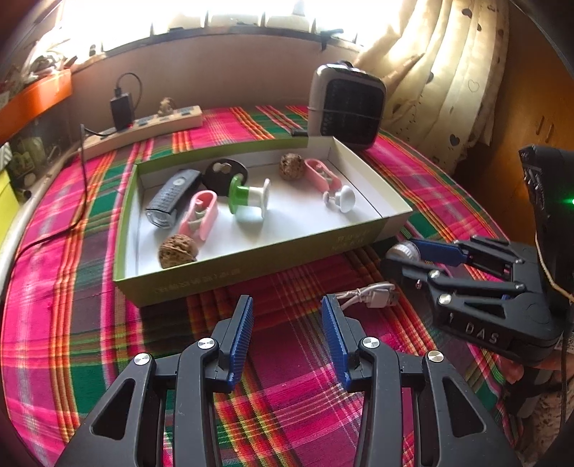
Query: Pixel (474, 259) or pixel (121, 275): which one is nearer the camera?
Result: pixel (121, 275)
Query: What is the depth value of the black light at (172, 198)?
Result: 16.6 centimeters
Query: How far do you reckon pixel (474, 259) is from pixel (121, 275)?
Result: 25.9 centimeters
Query: What is the depth value of pixel (301, 417)?
Result: 9.8 centimeters
Query: Report the depth value at pixel (406, 348).
Result: 13.0 centimeters
Query: Answer this for the image: pixel (408, 407) closer to the camera than pixel (362, 173)?
Result: yes
Query: Estimate the true distance between pixel (255, 291) and the black light at (172, 198).
Result: 10.5 centimeters
